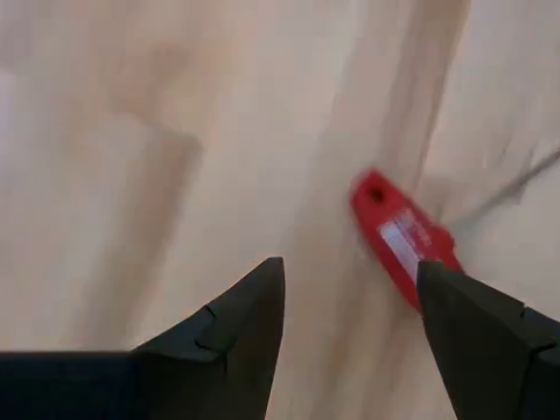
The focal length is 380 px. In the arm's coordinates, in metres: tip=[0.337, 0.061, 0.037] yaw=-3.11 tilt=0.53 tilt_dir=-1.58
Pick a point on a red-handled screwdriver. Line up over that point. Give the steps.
Red-handled screwdriver: pixel (403, 238)
Where the gripper would land: (343, 274)
Offset right in the picture ≈ 0.020 m
Offset up in the picture ≈ 0.012 m
Picture right, in the arm's axes = (cos(yaw), sin(yaw)) = (cos(-3.11), sin(-3.11)) = (-1.000, -0.032)
Picture up, in the arm's axes = (-sin(yaw), cos(yaw)) = (0.032, -1.000)
Move = offset right × picture right + offset up × picture up = 0.020 × (-1.000, -0.032) + 0.012 × (0.032, -1.000) = (-0.020, -0.013) m
Goal = tip + move = (0.337, 0.061) + (-0.020, -0.013) = (0.317, 0.048) m
Distance to move = √((-0.020)² + (-0.013)²) = 0.024 m
Lined up to begin with (within 0.02 m)? 0.024 ≥ 0.02, so no
